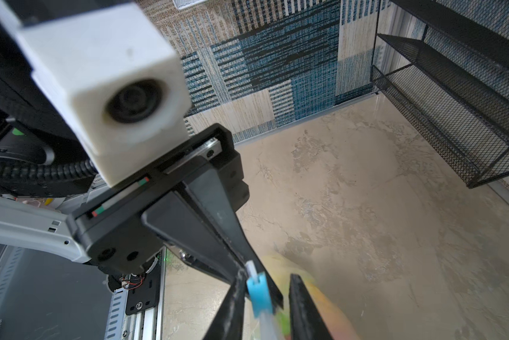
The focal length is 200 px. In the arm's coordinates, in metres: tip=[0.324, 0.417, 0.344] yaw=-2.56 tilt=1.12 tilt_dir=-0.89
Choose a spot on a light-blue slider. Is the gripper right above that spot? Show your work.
Light-blue slider: pixel (258, 295)
Spot straight below the gripper: (264, 289)
Error right in the image ≈ -0.003 m
Error up in the image ≈ -0.003 m
Image right, in the arm's axes = (cos(yaw), sin(yaw)) = (cos(-2.56), sin(-2.56)) = (-0.836, -0.549)
Image up, in the arm's axes = (-sin(yaw), cos(yaw)) = (0.549, -0.836)
Move = error right · image right + error up · image up = -0.003 · (-0.836, -0.549) + (-0.003) · (0.549, -0.836) = (0.001, 0.004) m
Target = tip + move = (0.324, 0.417) + (0.001, 0.004) = (0.325, 0.421) m
Distance to move = √(0.001² + 0.004²) = 0.004 m
Lined up (within 0.02 m)? 0.004 < 0.02, so yes
